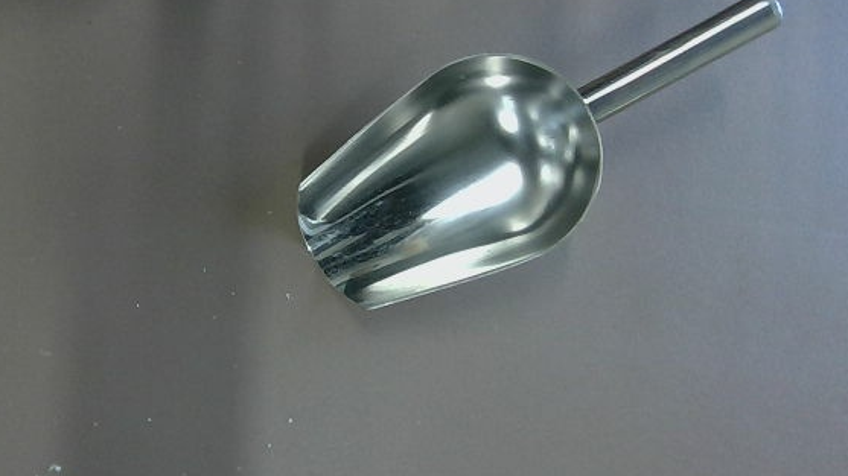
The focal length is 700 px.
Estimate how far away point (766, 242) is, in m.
0.36
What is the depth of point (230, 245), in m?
0.35
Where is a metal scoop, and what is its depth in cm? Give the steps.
Location: (474, 175)
Edge pixels: (488, 55), (592, 193)
Span in pixels = sqrt((592 - 488)^2 + (193 - 55)^2) = 173 px
True span: about 7.9 cm
Distance from the camera = focal length * true span / span in pixels = 700 * 7.9 / 173 = 32.0 cm
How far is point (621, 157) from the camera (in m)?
0.36
